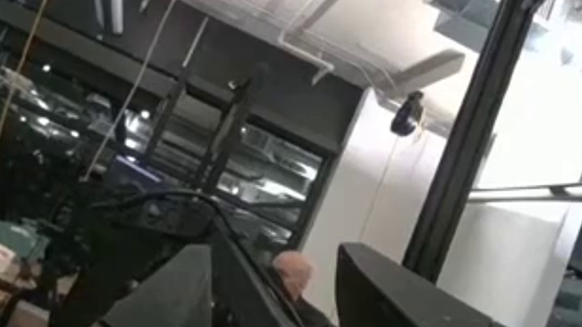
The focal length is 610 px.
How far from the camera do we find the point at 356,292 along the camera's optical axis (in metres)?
0.096

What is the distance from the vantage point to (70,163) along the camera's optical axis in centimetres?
462.6

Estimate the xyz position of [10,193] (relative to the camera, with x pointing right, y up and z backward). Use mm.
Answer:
(-2124, -229, -4434)

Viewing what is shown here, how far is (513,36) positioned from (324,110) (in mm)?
4506

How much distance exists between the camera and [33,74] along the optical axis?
15.275ft

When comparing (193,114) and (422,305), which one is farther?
(193,114)

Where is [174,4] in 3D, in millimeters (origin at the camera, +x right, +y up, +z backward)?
(-979, 1328, -5055)

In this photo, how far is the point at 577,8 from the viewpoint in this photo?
3.343m

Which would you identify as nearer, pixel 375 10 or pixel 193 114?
pixel 375 10

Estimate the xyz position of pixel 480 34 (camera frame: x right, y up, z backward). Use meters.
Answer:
(0.956, 0.655, -3.230)

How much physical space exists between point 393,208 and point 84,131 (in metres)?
2.566

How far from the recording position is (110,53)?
4847 millimetres

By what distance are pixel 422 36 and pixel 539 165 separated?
1.138 metres

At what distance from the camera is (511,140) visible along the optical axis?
3856mm

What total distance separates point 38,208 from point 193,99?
150.6 centimetres

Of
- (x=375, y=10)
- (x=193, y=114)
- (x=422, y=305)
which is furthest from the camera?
(x=193, y=114)

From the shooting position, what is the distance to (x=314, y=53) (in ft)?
16.603

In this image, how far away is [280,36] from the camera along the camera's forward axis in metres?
4.941

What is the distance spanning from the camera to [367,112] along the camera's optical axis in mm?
5200

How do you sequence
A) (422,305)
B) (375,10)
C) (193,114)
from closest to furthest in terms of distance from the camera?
(422,305) < (375,10) < (193,114)

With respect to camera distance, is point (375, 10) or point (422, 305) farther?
point (375, 10)

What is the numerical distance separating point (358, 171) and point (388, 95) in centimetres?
65.6

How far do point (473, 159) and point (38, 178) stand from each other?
4346 mm
